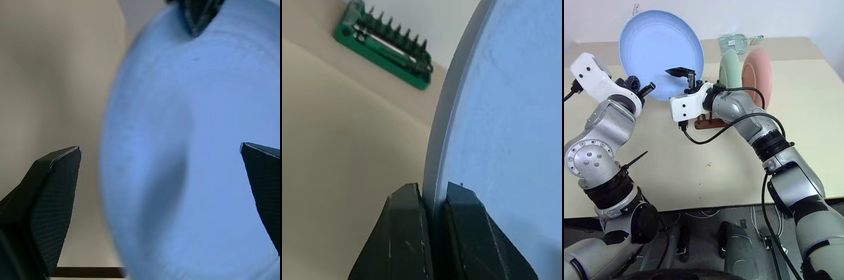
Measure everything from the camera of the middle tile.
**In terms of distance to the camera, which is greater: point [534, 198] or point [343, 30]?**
point [343, 30]

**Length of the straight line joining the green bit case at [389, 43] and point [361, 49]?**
about 5.1 centimetres

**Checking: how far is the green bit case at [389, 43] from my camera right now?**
about 52.8 centimetres

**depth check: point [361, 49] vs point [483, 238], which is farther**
point [361, 49]

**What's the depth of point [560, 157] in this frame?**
about 14.1 centimetres

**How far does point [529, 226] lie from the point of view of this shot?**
about 13.4 centimetres

